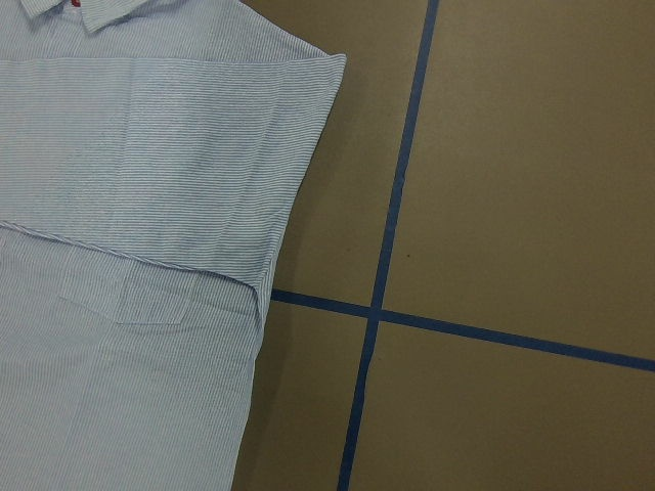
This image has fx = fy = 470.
(1) how far is the folded shoulder at <298, 123> from the spot at <259, 474> in real life
(in cm) Just the number.
Solution: 31
(2) depth of the folded shoulder at <298, 123>
(in cm) Just the number.
Solution: 44
(3) What's the distance to the spot at <4, 64> from the camera position, in cm? Just the number.
Solution: 44
(4) Tell me how far into the scene the spot at <259, 474> sits, measured from the camera. (in cm) Just the number.
Solution: 40
